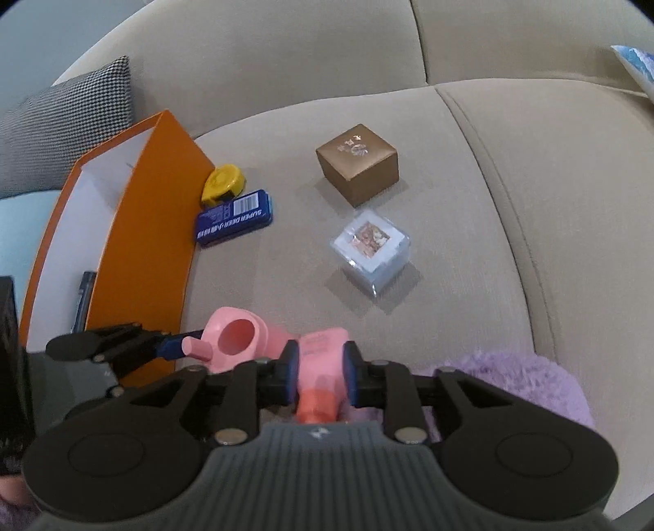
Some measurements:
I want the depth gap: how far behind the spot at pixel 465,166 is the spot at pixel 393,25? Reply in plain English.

The spot at pixel 393,25 is farther from the camera than the spot at pixel 465,166 by 53 millimeters.

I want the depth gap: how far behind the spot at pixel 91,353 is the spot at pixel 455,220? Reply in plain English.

The spot at pixel 455,220 is farther from the camera than the spot at pixel 91,353 by 128 millimeters.

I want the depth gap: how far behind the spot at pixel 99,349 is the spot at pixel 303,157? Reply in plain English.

The spot at pixel 303,157 is farther from the camera than the spot at pixel 99,349 by 200 millimeters.

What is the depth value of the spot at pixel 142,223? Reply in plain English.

The distance from the camera to the spot at pixel 142,223 is 246 millimeters.

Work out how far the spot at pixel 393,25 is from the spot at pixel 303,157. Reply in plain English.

A straight line from the spot at pixel 393,25 to the spot at pixel 303,157 would be 277 millimeters long.

